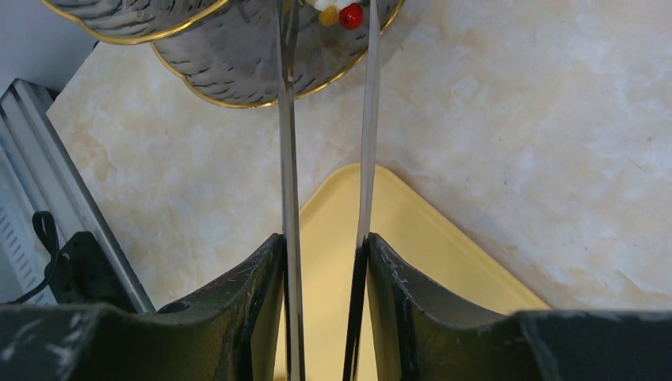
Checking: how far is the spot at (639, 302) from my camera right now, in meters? 0.195 meters
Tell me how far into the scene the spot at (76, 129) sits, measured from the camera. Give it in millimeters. 357 millimeters
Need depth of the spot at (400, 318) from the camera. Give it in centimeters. 7.5 centimeters
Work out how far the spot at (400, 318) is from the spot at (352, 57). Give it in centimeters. 20.9 centimeters
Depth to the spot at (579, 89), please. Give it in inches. 8.3 inches
